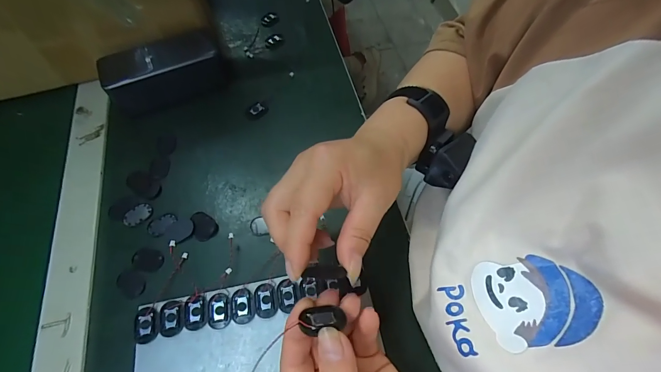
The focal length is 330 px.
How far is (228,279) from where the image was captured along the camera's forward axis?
294mm

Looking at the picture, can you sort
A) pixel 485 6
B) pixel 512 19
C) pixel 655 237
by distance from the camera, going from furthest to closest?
pixel 485 6 > pixel 512 19 > pixel 655 237

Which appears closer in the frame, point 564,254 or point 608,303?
point 608,303

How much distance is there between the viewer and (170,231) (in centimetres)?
31.8

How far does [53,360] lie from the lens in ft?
0.878

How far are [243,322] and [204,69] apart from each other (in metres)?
0.278

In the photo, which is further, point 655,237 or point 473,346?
point 473,346

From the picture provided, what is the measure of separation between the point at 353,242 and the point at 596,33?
0.185 metres

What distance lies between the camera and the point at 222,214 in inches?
12.91

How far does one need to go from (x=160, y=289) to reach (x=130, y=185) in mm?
119

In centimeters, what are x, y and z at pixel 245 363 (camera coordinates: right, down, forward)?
(-6.8, 14.2, 26.1)

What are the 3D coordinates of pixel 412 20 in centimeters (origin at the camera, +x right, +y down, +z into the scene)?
(40.8, -82.1, 162.0)

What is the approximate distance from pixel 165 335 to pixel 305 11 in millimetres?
444

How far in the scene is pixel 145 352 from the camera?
0.264 m

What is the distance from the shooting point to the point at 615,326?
16.1 centimetres

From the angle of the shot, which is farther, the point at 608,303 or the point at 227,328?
the point at 227,328

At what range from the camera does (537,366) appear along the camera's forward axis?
175mm

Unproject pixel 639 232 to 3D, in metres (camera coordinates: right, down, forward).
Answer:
(0.152, 0.023, 0.161)

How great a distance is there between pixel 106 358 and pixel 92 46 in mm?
335

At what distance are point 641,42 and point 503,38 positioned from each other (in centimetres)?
11.8

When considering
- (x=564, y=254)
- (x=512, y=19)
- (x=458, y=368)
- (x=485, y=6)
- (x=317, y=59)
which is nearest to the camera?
(x=564, y=254)

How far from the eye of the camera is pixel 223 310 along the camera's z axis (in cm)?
27.9

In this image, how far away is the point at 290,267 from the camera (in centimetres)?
19.6
